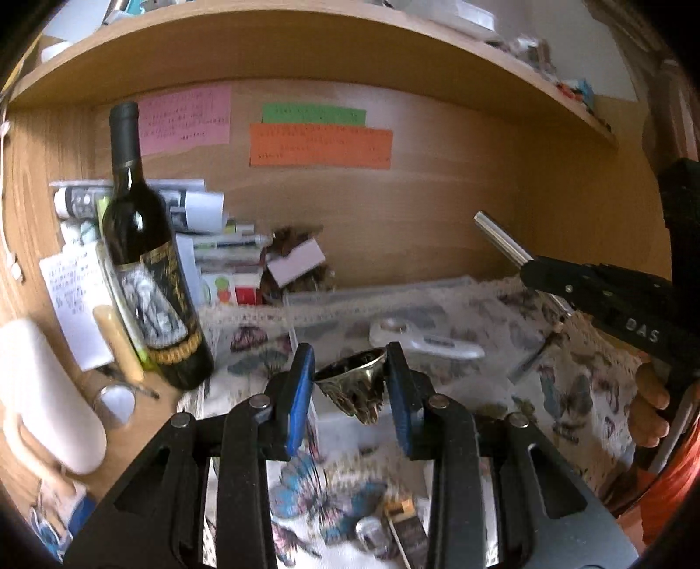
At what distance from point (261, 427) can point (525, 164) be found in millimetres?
606

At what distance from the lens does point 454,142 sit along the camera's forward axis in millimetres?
384

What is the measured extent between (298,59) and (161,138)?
21.4 centimetres

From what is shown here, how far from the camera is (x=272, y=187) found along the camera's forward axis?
0.35 m

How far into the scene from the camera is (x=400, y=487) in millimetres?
172

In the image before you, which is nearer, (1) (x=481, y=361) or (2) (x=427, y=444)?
(2) (x=427, y=444)

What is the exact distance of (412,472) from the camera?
0.604 ft

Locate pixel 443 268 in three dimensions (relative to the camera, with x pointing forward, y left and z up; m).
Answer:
(0.508, -0.183, 0.027)

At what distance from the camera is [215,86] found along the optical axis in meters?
0.25

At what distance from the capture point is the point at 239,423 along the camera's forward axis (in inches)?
2.59

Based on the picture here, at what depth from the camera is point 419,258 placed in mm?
479

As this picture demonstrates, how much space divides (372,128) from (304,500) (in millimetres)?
440

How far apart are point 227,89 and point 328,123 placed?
15.0cm

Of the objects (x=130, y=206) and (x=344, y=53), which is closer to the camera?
(x=130, y=206)

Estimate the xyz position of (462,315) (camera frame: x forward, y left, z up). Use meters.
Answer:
(0.396, -0.176, -0.052)

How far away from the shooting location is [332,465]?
0.617ft

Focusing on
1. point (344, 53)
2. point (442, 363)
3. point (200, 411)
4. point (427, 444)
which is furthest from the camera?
point (442, 363)
